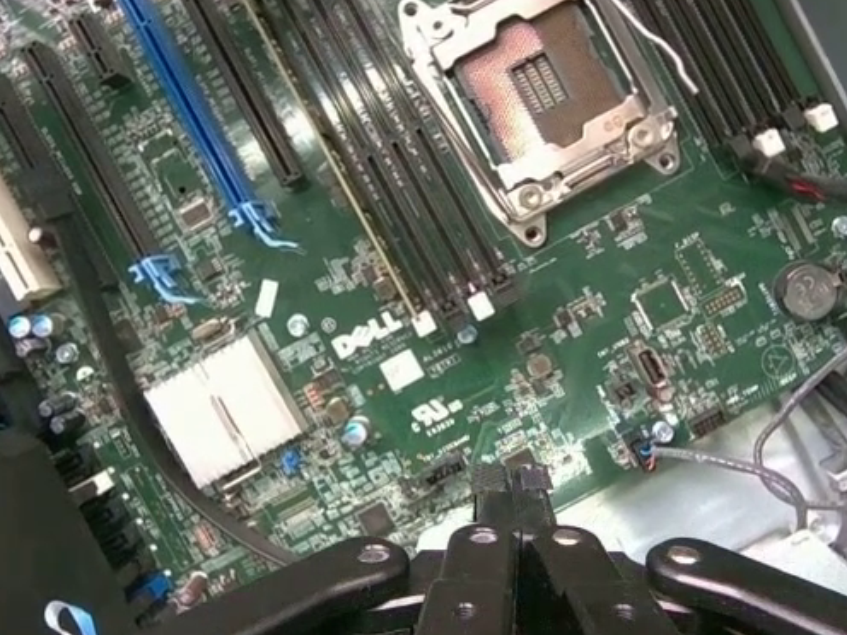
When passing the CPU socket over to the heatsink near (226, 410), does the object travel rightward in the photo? no
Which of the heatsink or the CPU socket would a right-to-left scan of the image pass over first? the CPU socket
